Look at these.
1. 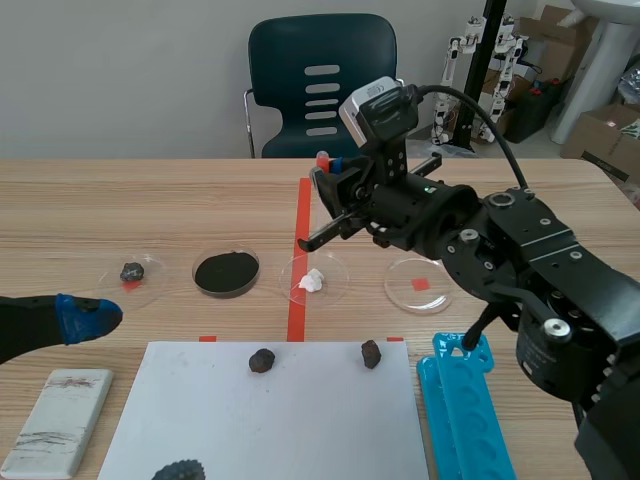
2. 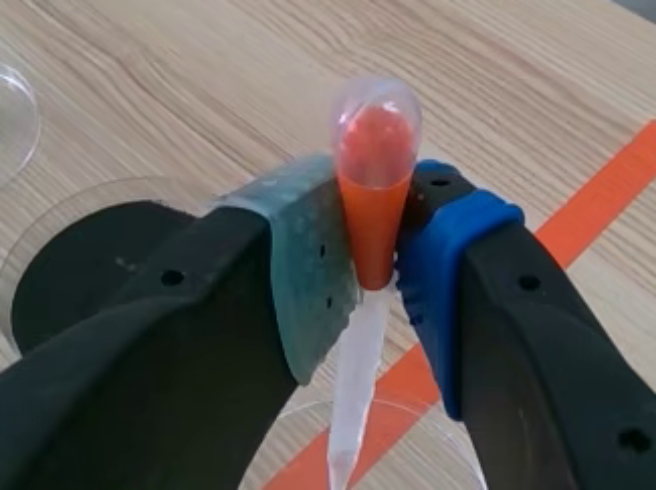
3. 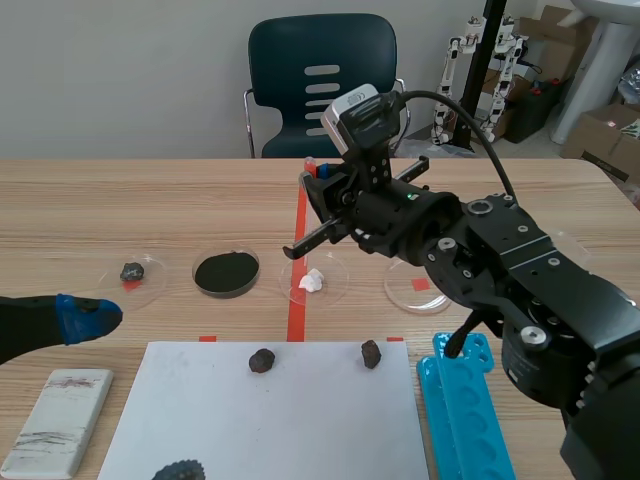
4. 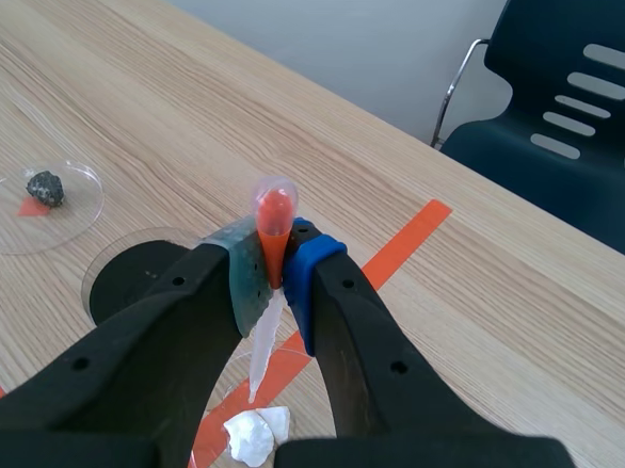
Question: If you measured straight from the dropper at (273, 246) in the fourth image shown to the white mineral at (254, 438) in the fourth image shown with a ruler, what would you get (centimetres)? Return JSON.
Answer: {"result_cm": 15.2}

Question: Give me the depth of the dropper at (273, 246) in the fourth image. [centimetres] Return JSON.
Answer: {"result_cm": 10.6}

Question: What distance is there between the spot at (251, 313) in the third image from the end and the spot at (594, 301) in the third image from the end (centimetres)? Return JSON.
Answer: {"result_cm": 22.4}

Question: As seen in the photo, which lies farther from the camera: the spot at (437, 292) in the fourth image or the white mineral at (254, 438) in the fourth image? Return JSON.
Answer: {"result": "spot at (437, 292) in the fourth image"}

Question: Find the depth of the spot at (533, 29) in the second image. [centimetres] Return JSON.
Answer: {"result_cm": 38.0}

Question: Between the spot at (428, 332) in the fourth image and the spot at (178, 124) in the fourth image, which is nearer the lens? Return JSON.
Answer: {"result": "spot at (428, 332) in the fourth image"}

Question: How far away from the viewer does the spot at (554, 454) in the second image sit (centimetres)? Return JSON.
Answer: {"result_cm": 6.6}

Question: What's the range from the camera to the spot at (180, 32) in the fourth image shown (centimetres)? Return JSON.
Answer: {"result_cm": 50.3}

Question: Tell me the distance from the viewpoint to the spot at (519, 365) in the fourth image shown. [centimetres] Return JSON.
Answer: {"result_cm": 26.9}

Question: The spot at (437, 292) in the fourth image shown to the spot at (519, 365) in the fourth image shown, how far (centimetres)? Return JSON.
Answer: {"result_cm": 6.9}

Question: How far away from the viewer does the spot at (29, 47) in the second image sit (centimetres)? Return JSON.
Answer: {"result_cm": 38.4}

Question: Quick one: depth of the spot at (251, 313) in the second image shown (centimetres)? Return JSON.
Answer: {"result_cm": 9.4}

